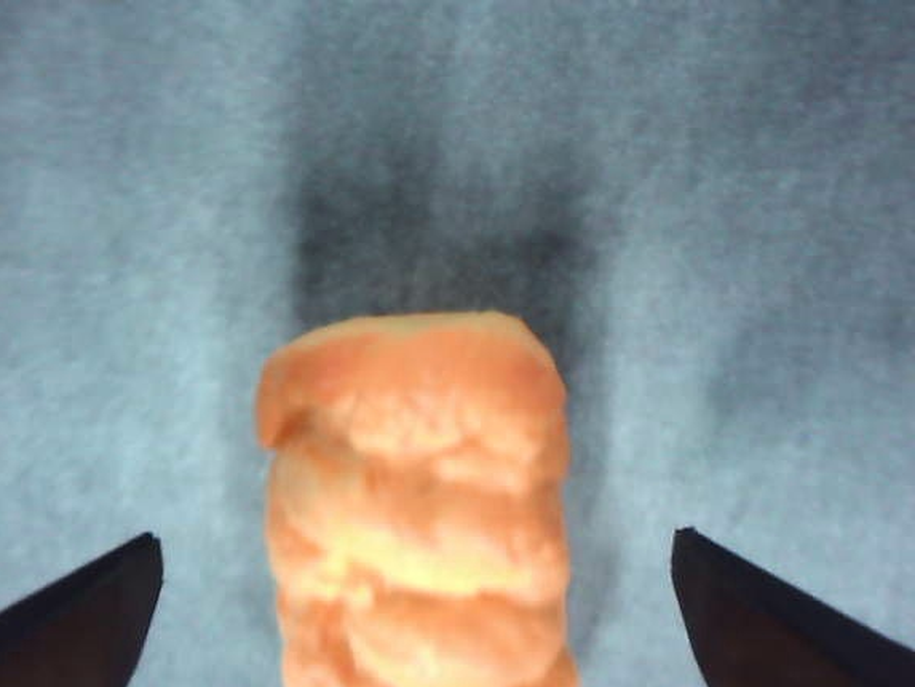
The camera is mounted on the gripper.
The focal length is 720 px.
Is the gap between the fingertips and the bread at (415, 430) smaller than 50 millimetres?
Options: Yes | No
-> Yes
